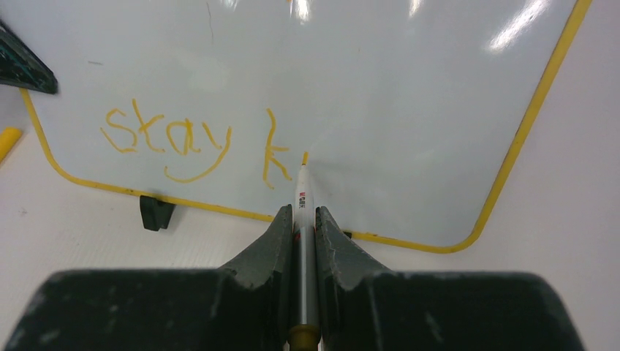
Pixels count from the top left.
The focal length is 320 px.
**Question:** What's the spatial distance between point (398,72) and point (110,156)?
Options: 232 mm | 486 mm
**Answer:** 232 mm

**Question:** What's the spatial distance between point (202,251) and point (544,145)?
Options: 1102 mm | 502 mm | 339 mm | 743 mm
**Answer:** 339 mm

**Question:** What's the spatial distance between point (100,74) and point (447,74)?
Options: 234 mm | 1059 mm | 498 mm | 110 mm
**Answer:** 234 mm

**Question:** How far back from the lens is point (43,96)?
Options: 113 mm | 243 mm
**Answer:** 243 mm

